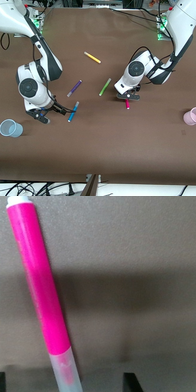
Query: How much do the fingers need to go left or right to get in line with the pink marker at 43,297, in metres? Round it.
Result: 0.01 metres to the left.
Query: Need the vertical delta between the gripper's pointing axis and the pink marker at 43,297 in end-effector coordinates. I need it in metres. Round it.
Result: 0.06 metres up.
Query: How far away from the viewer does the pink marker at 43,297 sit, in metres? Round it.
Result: 0.14 metres.
